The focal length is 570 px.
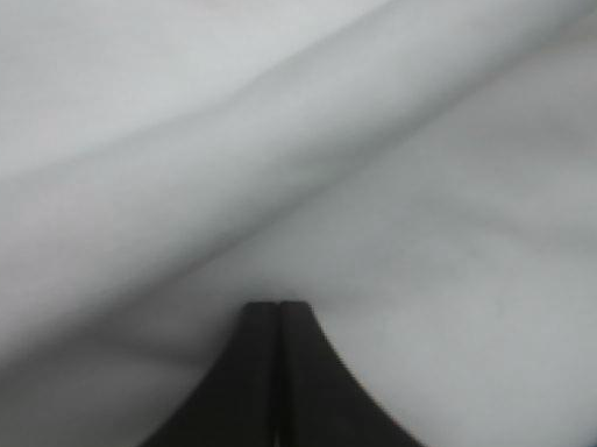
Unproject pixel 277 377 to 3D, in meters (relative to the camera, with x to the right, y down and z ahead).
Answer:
(-0.004, 0.026, 0.099)

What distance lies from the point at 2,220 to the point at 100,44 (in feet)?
0.133

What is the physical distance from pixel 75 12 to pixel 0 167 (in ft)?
0.115

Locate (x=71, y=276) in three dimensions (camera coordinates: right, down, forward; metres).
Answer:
(-0.044, 0.010, 0.112)

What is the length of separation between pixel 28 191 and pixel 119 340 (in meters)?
0.035

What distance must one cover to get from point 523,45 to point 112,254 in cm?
10.3

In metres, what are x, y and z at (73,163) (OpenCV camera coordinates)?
(-0.045, -0.012, 0.114)

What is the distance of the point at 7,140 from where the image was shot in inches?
4.46

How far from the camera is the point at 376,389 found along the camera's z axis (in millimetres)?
131

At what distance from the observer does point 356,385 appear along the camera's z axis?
0.086 m

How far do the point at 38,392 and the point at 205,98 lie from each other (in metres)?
0.069

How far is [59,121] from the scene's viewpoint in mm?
115

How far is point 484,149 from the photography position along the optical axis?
13.5 centimetres

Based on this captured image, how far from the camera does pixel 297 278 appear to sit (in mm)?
126

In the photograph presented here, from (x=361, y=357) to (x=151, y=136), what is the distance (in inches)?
2.60

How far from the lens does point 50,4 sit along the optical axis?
0.114m

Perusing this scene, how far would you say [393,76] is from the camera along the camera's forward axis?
0.412ft

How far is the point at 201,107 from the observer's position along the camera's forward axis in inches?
4.75
